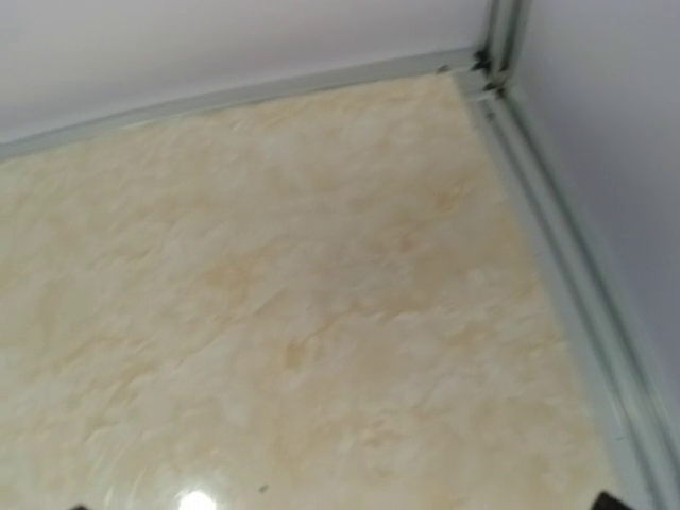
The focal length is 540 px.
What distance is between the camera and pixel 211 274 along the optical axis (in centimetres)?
38.1

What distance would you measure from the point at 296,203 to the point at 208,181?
76 millimetres

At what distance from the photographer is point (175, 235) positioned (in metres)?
0.400

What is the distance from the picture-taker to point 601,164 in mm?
372

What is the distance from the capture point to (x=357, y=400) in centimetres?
33.0

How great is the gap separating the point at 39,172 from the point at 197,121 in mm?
149

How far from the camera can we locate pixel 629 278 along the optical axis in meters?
0.347

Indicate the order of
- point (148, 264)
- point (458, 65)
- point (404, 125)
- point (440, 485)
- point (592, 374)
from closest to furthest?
point (440, 485), point (592, 374), point (148, 264), point (404, 125), point (458, 65)

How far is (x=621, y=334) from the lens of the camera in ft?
1.101

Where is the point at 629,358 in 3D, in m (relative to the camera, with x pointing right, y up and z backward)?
(0.194, -0.068, -0.327)

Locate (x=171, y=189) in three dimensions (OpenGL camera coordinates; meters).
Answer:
(-0.131, 0.053, -0.422)

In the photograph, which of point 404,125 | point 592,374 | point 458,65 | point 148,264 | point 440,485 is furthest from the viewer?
point 458,65

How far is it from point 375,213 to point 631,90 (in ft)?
0.651

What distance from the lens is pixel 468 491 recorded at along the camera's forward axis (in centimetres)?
29.8

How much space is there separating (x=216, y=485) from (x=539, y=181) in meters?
0.321

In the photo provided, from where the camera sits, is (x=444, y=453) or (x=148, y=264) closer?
(x=444, y=453)

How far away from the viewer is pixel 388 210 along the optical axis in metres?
0.399

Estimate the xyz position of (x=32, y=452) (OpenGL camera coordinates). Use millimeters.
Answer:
(-201, -131, -321)

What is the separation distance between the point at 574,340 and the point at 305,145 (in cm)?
25.4

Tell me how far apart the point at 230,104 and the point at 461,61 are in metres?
0.222

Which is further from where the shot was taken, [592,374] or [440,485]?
[592,374]

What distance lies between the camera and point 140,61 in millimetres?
444

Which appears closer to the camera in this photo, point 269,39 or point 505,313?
point 505,313
